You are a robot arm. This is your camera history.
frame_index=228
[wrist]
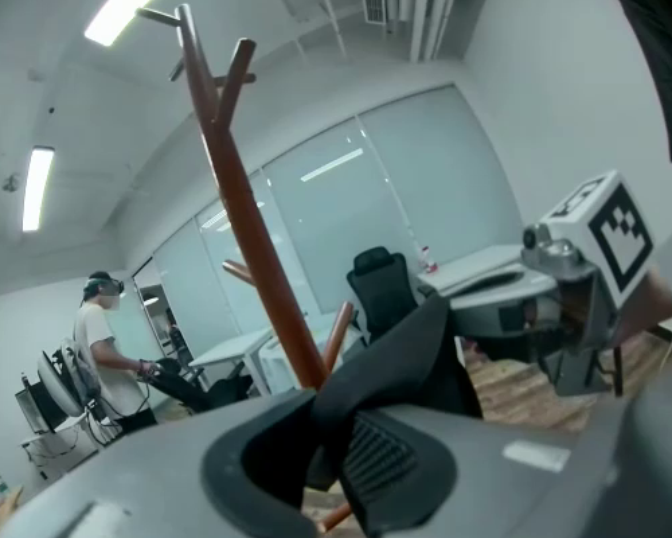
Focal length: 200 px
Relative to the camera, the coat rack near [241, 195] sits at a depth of 0.18 m.
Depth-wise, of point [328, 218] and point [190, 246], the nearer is point [328, 218].
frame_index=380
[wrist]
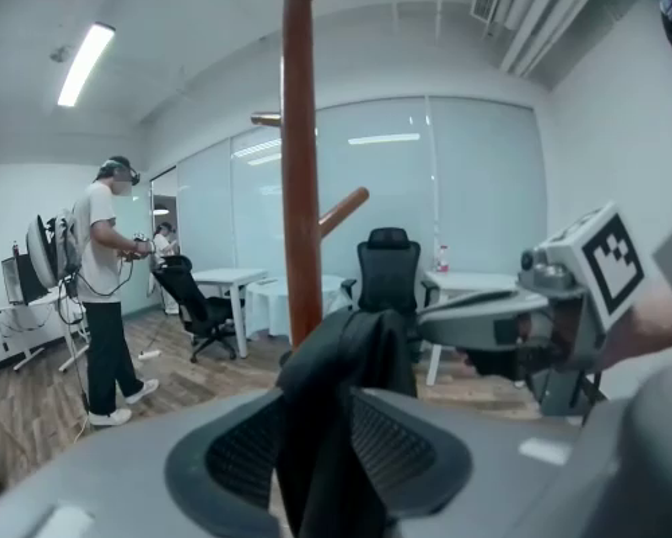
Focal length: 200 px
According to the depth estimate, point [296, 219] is 0.17 m from the camera.
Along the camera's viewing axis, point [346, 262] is 2.01 m out.
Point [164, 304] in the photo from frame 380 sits 2.96 m from the camera.
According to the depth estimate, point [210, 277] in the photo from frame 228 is 2.30 m from the camera.
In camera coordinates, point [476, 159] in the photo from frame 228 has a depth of 1.68 m.
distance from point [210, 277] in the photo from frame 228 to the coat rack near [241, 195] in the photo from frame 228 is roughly 2.60 m
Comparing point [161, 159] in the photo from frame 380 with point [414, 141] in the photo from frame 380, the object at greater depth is point [161, 159] in the photo from frame 380.
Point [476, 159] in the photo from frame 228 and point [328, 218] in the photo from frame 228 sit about 1.58 m from each other.
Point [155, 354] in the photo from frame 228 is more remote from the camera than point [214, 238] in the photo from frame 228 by 0.38 m.
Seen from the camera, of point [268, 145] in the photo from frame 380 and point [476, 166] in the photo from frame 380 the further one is point [268, 145] in the photo from frame 380.
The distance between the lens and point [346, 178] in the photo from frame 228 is 1.91 m.
